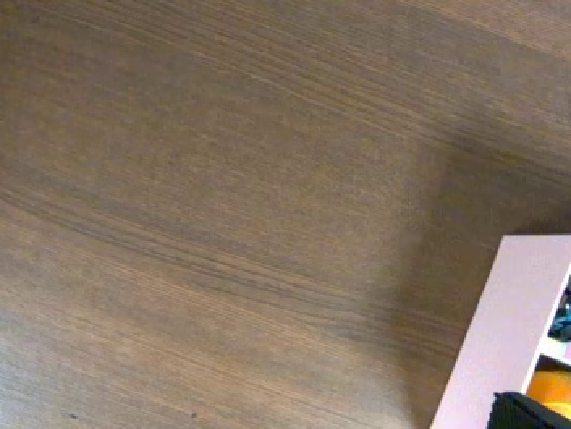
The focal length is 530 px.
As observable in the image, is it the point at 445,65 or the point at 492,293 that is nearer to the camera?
the point at 492,293

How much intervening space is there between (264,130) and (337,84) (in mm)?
71

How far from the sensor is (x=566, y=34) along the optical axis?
0.458m

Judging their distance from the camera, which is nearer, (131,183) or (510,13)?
(131,183)

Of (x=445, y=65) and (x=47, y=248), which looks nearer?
(x=47, y=248)

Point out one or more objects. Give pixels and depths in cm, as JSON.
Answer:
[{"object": "container", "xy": [500, 350], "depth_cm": 37.5}]

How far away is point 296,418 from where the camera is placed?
42.3 cm

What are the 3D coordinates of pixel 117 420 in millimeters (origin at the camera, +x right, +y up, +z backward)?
(-138, -168, -413)

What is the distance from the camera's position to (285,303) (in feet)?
1.405

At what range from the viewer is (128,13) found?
43.5 cm

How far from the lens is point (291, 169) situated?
0.435 meters

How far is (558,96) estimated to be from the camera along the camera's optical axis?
0.454 meters

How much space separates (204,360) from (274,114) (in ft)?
0.687

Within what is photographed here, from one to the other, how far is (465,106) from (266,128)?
0.165 m

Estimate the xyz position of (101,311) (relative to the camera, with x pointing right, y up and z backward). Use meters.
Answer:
(-0.152, -0.080, -0.418)

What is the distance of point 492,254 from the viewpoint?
44.2 cm

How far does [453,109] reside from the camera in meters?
0.447

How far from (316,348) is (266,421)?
0.237 feet
